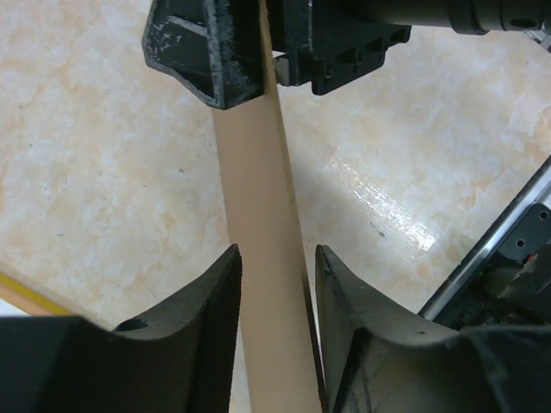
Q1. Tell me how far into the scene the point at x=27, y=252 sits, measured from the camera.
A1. 0.424 metres

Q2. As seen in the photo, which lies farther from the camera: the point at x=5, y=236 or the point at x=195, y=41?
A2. the point at x=5, y=236

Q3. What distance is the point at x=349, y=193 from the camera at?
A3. 0.415 metres

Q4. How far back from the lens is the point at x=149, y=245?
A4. 0.420 metres

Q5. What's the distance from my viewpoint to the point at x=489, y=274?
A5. 0.384 metres

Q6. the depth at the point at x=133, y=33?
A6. 0.435 metres

